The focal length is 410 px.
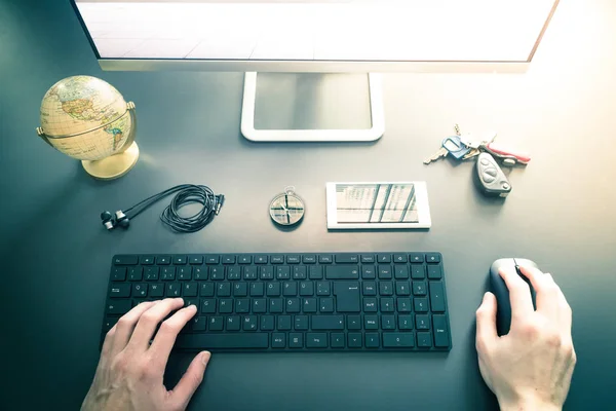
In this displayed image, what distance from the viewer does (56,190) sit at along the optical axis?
755 mm

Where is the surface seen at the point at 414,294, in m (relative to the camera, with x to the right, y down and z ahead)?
(0.17, 0.14, 0.65)

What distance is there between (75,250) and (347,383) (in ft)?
1.68

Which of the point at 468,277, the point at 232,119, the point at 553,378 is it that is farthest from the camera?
the point at 232,119

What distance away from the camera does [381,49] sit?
2.08 ft

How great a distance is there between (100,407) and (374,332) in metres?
0.41

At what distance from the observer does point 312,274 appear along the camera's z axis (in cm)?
67

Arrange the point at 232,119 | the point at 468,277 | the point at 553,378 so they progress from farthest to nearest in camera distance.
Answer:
the point at 232,119 → the point at 468,277 → the point at 553,378

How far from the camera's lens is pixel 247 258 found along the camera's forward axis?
683mm

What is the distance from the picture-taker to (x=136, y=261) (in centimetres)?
68

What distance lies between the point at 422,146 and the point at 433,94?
13 cm

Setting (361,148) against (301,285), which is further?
(361,148)

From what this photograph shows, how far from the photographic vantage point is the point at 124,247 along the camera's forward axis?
714 millimetres

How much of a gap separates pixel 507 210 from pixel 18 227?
869mm

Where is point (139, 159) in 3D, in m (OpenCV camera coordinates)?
(-0.32, -0.09, 0.78)

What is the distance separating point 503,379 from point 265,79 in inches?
26.7

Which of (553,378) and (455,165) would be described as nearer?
(553,378)

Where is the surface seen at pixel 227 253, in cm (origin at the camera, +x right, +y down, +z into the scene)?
(-14, 8, 69)

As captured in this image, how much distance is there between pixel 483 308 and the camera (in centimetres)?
64

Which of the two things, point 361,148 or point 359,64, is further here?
point 361,148

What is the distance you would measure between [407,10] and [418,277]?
41cm

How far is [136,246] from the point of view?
2.34 feet
